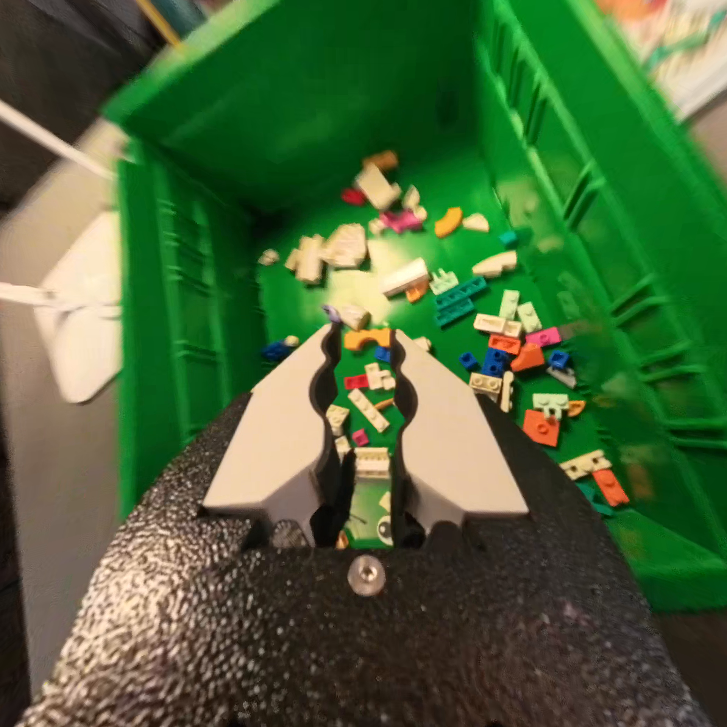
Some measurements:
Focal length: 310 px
Input: Pick the farther one: the orange plate near 541,428 or the green bin near 314,138.
Output: the green bin
Input: So how far away from us is the orange arch brick near 367,339 in this picture?
Output: 20.2 centimeters
Input: Let me check the distance from the cream brick near 354,316 to the orange plate near 541,428.
Output: 12.7 centimeters
Input: Tell me the distance from the viewpoint to the teal plate near 458,301.
Output: 18.9 centimeters
Input: Could you work out the distance between the spot at pixel 261,343 and the blue brick near 493,360?
Output: 15.9 centimeters
